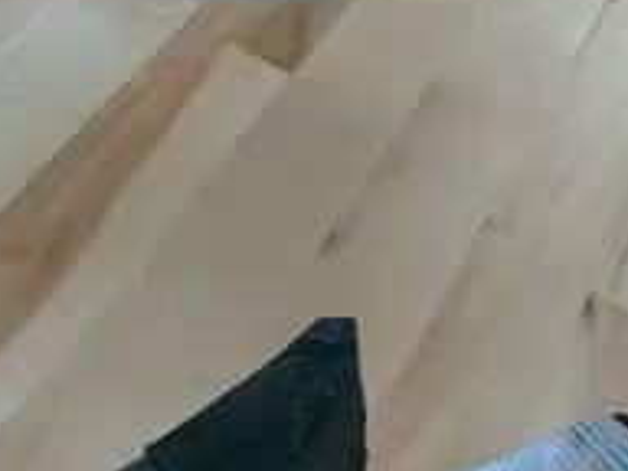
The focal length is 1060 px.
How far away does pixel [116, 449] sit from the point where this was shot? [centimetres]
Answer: About 32.3 cm from the camera.
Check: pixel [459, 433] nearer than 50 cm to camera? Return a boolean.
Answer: true
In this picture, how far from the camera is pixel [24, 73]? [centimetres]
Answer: Somewhere near 38.9 cm.
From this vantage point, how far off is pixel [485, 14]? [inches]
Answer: That's 17.8 in.
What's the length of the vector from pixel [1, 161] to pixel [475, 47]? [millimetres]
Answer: ~193 mm
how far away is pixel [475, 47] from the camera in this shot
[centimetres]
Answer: 43.9 cm or so.
